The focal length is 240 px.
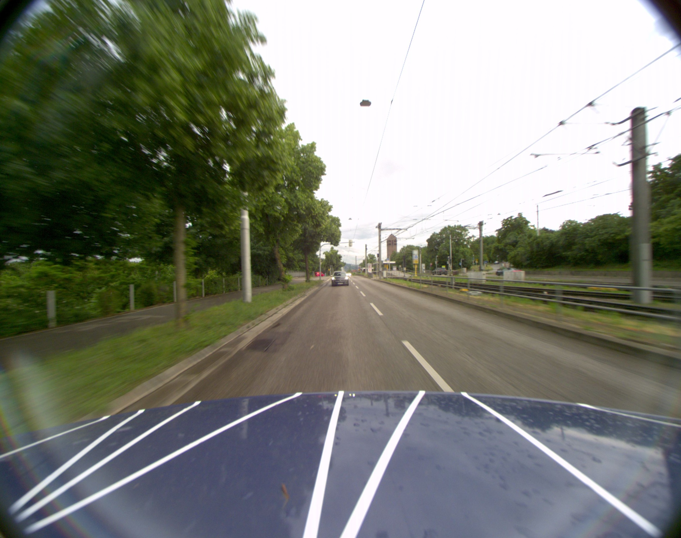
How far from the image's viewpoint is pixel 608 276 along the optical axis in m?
25.6

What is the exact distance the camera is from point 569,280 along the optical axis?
2482cm

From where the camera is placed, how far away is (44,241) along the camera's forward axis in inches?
256

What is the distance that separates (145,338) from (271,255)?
2280 cm

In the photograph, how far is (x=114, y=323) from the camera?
7.86m

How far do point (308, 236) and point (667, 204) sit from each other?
3995 centimetres

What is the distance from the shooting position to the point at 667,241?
22.5 m

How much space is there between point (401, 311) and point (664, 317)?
7686mm

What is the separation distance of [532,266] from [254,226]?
4330 cm

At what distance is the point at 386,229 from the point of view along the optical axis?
33.8 metres

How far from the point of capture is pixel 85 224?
6.65 meters

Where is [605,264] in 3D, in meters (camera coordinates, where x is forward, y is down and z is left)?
(28.08, -0.82, -30.91)

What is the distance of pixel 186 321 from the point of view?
5.64m

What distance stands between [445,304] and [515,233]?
49.8 m

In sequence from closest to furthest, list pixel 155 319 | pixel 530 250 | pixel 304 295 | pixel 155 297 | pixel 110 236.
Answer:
pixel 155 319, pixel 110 236, pixel 155 297, pixel 304 295, pixel 530 250

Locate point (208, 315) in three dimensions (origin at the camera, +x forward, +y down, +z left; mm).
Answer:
(8492, 1561, 4732)

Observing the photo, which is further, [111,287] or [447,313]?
[111,287]

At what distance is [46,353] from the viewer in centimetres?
508

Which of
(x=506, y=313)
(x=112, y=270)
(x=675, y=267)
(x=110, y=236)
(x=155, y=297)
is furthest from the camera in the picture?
(x=675, y=267)

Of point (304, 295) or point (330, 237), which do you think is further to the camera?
point (330, 237)

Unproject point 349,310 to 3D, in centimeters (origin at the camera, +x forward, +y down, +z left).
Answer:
(1011, 162, -33)

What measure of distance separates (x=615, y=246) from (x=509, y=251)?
2179 centimetres
